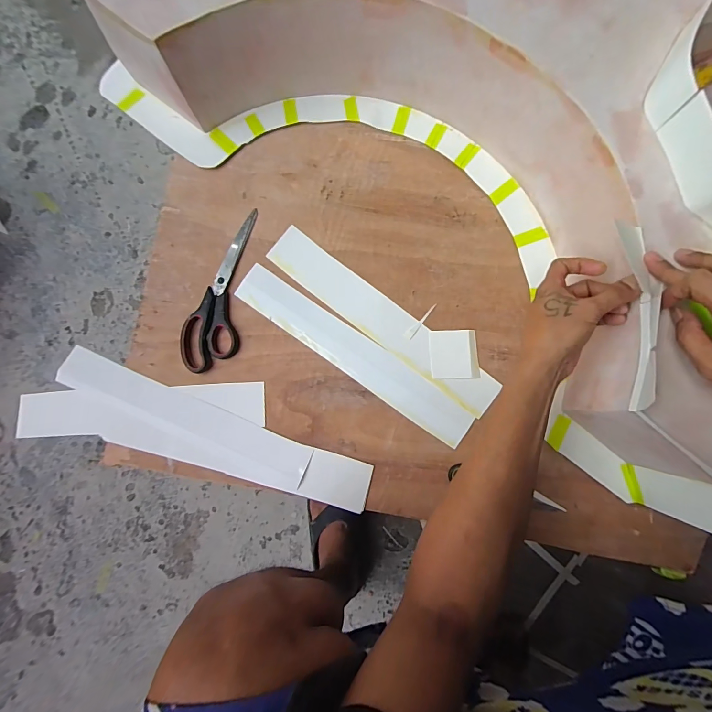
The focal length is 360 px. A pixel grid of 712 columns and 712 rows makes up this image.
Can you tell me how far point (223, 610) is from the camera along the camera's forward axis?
0.244 m

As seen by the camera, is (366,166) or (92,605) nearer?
(366,166)

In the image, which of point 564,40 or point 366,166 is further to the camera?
point 366,166

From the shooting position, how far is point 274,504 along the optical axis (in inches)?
27.64

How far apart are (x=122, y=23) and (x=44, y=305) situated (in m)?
0.599

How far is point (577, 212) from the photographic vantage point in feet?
1.401

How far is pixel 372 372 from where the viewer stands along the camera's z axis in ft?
1.568

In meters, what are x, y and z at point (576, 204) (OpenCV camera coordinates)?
(0.262, -0.180, 0.426)

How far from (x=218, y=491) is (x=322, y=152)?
637 mm

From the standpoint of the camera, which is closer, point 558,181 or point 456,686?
point 456,686

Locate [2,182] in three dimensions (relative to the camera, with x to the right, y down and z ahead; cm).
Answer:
(-77.0, -37.7, 78.1)

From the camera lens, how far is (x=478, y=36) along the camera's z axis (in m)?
0.389

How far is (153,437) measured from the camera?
49.3cm

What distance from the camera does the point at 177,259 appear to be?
508mm

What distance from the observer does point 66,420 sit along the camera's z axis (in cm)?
50.3

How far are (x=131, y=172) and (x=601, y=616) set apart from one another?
1.299 m

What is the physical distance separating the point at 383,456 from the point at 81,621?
0.726m

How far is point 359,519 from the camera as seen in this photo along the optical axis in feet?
2.088

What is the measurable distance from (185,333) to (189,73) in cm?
31.7

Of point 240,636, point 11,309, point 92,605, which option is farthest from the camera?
point 11,309

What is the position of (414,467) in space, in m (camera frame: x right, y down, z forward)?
(0.075, 0.143, 0.463)

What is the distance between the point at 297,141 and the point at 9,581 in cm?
99.2

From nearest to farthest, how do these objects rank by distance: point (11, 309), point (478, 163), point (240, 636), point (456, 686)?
point (240, 636)
point (456, 686)
point (478, 163)
point (11, 309)
